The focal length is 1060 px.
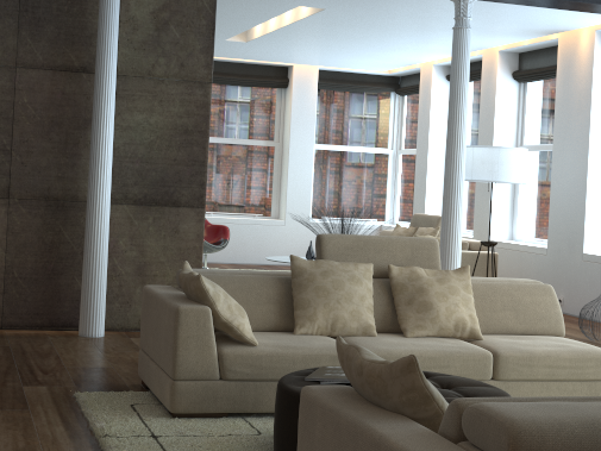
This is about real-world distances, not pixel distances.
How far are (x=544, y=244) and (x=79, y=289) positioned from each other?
6.28 meters

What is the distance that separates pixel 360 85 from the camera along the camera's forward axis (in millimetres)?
16237

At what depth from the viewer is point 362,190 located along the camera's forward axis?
16.5 metres

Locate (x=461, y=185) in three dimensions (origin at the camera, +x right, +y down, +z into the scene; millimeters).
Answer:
(1331, -338, 8808)

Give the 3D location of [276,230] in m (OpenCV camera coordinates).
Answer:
(-0.36, 0.07, 15.75)

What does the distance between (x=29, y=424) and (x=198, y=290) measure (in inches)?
41.3

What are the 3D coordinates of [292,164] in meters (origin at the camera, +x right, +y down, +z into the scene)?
(-0.13, -0.91, 15.77)

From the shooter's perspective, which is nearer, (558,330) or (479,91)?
(558,330)

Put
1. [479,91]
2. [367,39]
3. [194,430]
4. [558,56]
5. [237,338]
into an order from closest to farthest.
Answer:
[194,430]
[237,338]
[558,56]
[367,39]
[479,91]

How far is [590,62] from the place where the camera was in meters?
11.1

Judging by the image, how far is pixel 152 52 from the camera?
27.1 feet

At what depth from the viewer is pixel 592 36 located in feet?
36.4

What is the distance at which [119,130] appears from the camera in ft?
26.9

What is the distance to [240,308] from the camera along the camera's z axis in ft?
18.3

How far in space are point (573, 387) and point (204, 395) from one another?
6.98 ft

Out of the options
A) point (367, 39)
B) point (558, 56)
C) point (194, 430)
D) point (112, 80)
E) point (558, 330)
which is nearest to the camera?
point (194, 430)

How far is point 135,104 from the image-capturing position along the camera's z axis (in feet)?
27.0

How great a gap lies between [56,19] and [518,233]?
7001 millimetres

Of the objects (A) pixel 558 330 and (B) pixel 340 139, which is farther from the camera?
(B) pixel 340 139

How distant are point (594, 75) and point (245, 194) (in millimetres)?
6310

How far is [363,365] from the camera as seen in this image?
3.13m

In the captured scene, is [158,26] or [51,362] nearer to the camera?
[51,362]

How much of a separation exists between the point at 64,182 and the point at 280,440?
410cm
